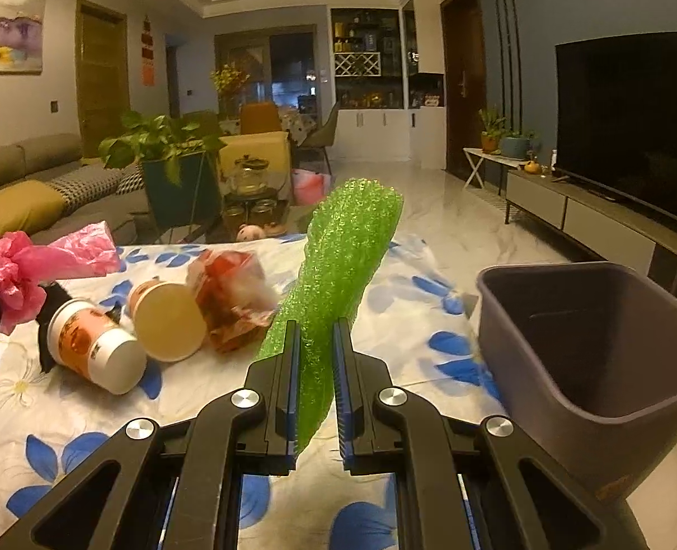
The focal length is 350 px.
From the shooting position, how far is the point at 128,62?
264.9 centimetres

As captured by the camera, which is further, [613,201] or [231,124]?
[231,124]

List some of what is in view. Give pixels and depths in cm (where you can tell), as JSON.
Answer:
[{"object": "shiny red snack wrapper", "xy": [228, 302], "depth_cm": 27.7}, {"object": "purple bin", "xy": [603, 330], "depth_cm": 34.4}, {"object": "flower cloth", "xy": [10, 403]}, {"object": "green foam net", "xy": [337, 263]}]

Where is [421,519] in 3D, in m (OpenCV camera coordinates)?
(0.015, 0.043, 0.048)

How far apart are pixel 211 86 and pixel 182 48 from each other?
2.701 ft

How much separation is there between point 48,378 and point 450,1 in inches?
185.28

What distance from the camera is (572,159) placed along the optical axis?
1.68 m

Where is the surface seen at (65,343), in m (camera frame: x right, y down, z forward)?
(-0.233, 0.065, 0.226)

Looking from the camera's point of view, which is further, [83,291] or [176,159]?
[176,159]

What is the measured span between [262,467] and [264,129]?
327.3 cm

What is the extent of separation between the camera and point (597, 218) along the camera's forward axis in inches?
50.57

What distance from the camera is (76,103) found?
197.9 cm

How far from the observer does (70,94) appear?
6.148ft

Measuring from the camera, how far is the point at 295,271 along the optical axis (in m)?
0.39

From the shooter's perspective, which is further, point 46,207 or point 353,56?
point 353,56

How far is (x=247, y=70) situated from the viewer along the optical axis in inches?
169.45

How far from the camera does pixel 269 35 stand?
4063 millimetres

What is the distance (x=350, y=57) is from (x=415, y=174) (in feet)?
6.76
